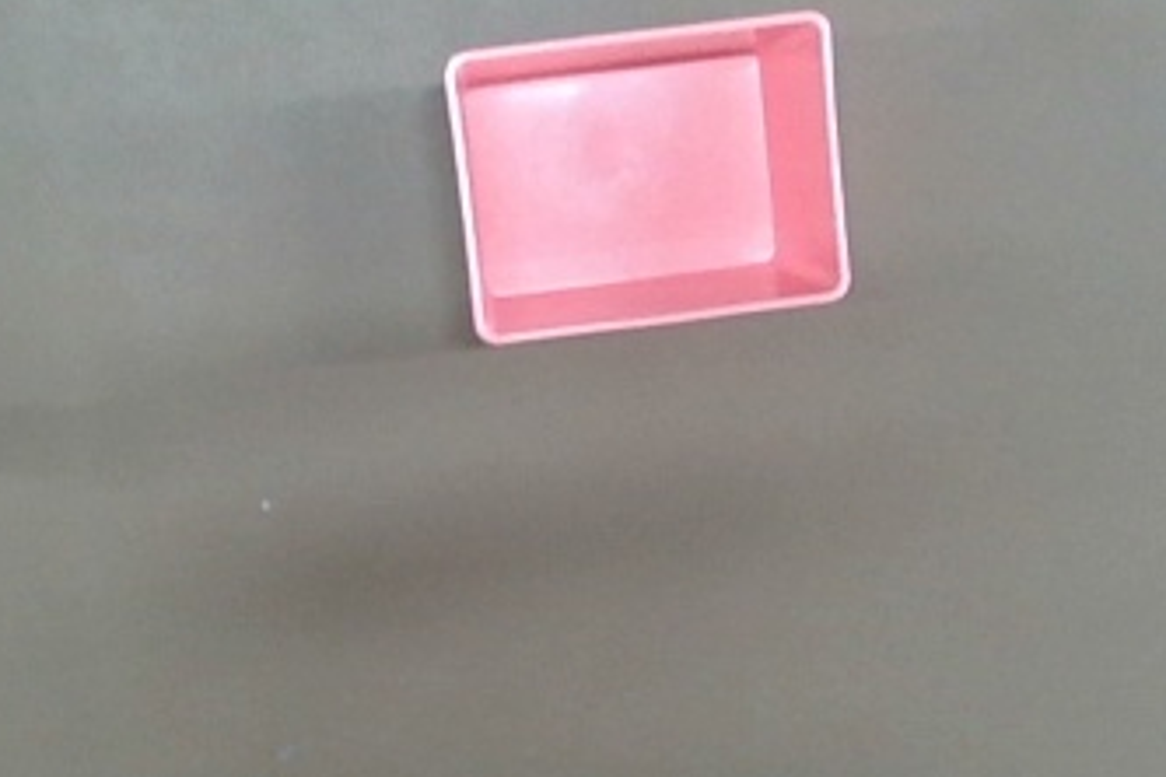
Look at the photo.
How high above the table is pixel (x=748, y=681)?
Its height is 0.000 meters.
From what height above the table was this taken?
The camera is at 0.576 meters.
